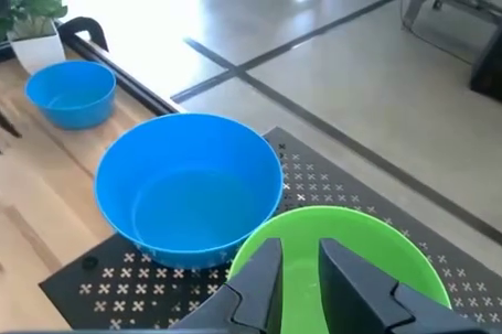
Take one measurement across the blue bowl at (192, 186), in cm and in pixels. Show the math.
Real size ≈ 11.3 cm
Edge pixels: (132, 240), (244, 126)
Apparent size = √((244 - 132)² + (240 - 126)²) = 160 px
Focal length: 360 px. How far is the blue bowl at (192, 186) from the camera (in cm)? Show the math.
Distance from the camera = focal length × real size / apparent size = 360 × 11.3 / 160 = 25.4 cm
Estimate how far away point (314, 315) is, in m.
0.23
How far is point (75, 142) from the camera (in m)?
0.51
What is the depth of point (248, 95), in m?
2.02
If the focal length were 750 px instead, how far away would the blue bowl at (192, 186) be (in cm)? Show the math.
Distance from the camera = focal length × real size / apparent size = 750 × 11.3 / 160 = 53.0 cm
